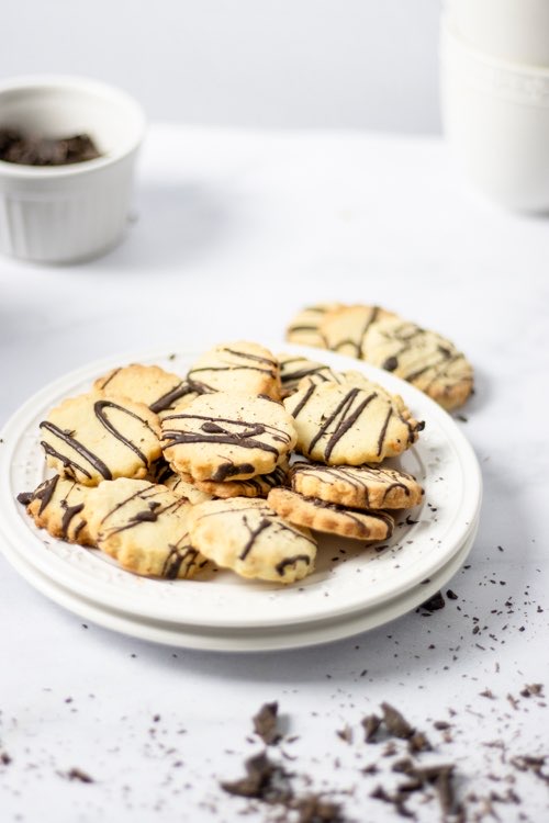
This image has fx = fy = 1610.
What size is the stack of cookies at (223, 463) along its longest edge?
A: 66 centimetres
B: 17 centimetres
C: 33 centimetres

B

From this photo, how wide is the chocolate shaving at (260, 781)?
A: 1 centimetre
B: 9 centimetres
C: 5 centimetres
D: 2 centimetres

D

